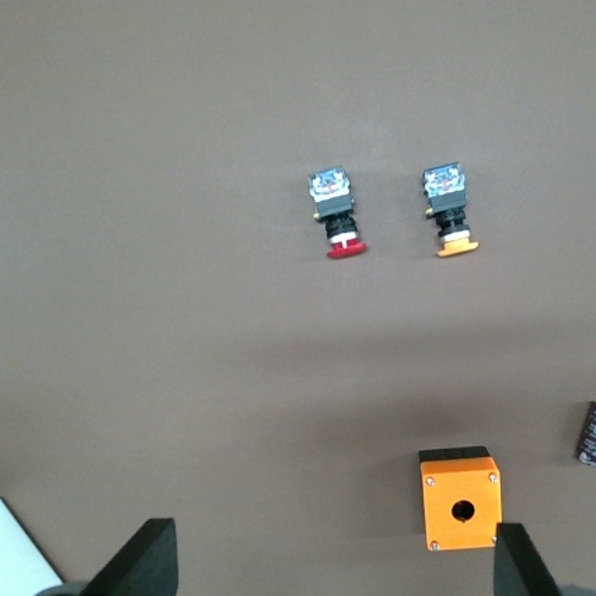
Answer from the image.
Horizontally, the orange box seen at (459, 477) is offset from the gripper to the right.
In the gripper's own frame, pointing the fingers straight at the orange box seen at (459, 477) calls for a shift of 9.1 cm right and 10.9 cm down.
